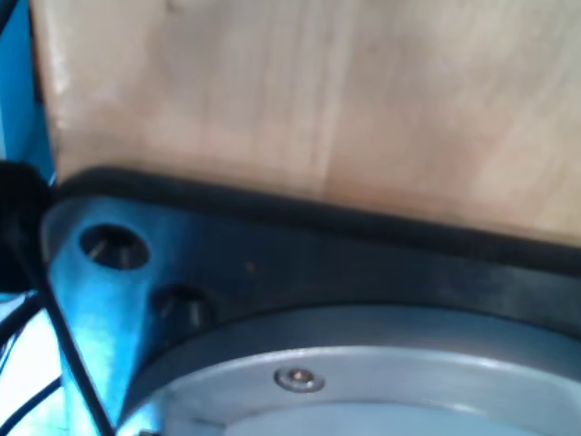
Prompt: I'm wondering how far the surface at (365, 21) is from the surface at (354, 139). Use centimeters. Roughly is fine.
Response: 2 cm

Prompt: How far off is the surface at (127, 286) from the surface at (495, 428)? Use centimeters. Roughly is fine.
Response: 7 cm

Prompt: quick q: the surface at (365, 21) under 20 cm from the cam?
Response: yes

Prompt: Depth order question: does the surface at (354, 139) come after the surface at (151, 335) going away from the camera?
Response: no

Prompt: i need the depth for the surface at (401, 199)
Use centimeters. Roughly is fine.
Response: 13 cm

